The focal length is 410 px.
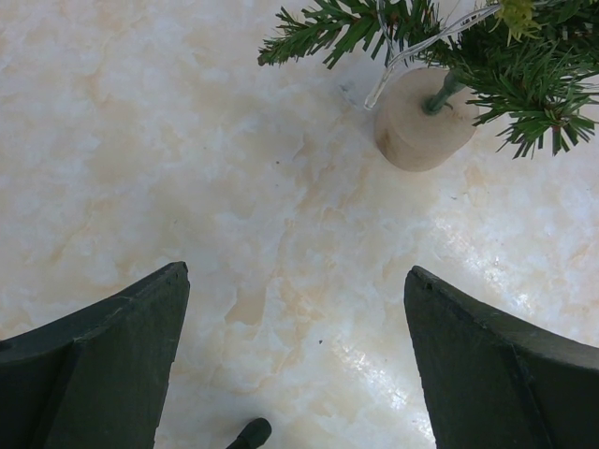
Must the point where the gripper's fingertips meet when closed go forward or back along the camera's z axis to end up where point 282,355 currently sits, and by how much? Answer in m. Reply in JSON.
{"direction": "forward", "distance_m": 0.184}

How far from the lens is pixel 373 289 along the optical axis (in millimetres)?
345

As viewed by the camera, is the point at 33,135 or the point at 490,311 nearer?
the point at 490,311

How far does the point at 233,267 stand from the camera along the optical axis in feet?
1.13

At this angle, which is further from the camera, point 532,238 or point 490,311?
point 532,238

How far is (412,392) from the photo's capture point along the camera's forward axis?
0.33m

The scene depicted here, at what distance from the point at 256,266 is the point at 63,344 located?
0.27 meters

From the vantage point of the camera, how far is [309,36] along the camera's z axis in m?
0.17

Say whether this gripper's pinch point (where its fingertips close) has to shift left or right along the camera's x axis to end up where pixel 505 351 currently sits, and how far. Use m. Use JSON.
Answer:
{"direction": "right", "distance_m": 0.042}

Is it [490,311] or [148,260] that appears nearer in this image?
[490,311]

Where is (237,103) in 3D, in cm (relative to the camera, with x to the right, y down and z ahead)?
(-5.7, -11.1, 36.9)

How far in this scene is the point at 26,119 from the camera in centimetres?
35.8

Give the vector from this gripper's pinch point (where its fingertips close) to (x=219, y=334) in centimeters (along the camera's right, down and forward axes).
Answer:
(-6.4, 7.2, 18.5)

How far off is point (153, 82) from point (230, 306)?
21.6cm

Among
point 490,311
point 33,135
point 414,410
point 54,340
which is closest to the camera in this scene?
point 54,340

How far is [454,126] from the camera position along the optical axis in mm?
320

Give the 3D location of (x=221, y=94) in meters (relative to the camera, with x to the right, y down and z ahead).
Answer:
(-0.072, -0.120, 0.370)

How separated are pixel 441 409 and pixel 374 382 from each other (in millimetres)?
236

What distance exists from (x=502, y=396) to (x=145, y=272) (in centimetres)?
31.2

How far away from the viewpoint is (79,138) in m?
0.36

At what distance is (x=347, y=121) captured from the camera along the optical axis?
37.0cm

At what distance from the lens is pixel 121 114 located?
0.36 m

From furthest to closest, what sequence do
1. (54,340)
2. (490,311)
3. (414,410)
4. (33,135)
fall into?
(33,135) > (414,410) > (490,311) > (54,340)

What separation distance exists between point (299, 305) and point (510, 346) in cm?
27.0

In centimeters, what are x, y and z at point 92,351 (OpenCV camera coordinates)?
(-4.2, 2.6, 8.1)

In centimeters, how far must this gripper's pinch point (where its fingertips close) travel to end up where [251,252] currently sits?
20.1
